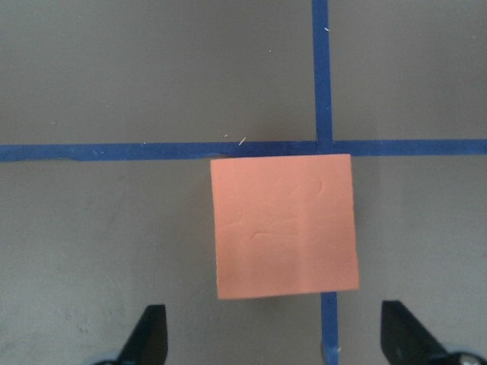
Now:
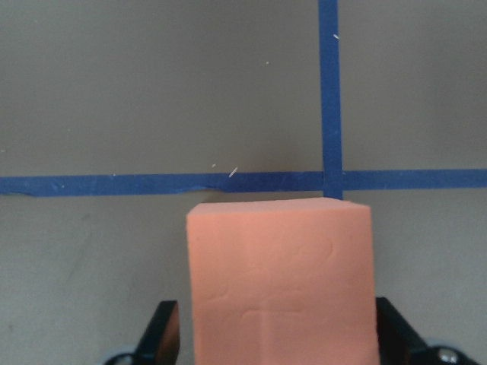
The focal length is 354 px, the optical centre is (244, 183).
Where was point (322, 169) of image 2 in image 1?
[316, 139]
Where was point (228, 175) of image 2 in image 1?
[238, 143]
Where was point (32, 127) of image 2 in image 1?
[77, 104]
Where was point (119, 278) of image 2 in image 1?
[149, 229]
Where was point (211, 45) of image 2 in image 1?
[224, 36]
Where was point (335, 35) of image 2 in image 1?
[325, 28]
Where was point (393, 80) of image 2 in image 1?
[374, 66]
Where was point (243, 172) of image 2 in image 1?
[250, 142]
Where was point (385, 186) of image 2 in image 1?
[368, 153]
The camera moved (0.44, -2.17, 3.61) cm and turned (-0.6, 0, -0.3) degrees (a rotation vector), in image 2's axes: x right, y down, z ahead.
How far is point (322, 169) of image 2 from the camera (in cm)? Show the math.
In image 1: (316, 139)
Lens distortion: small
Corrected for the turn = (316, 139) rotated by (0.6, 0, 0.3) degrees = (316, 136)
Disparity in y = 136 - 169 = -33 px
Pixels from centre = 136 - 183 = -47 px
Depth = (focal length * move down - pixels from centre * move ahead) / disparity = (354 * (-2.17) - (-47) * 3.61) / (-33) = (-768.18 - (-169.67)) / (-33) = -598.51 / (-33) = 18.1 cm
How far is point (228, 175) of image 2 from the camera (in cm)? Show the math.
In image 1: (238, 143)
Lens distortion: small
Corrected for the turn = (238, 143) rotated by (0.6, 0, 0.3) degrees = (238, 139)
Disparity in y = 139 - 175 = -36 px
Pixels from centre = 139 - 183 = -44 px
Depth = (focal length * move down - pixels from centre * move ahead) / disparity = (354 * (-2.17) - (-44) * 3.61) / (-36) = (-768.18 - (-158.84)) / (-36) = -609.34 / (-36) = 16.9 cm
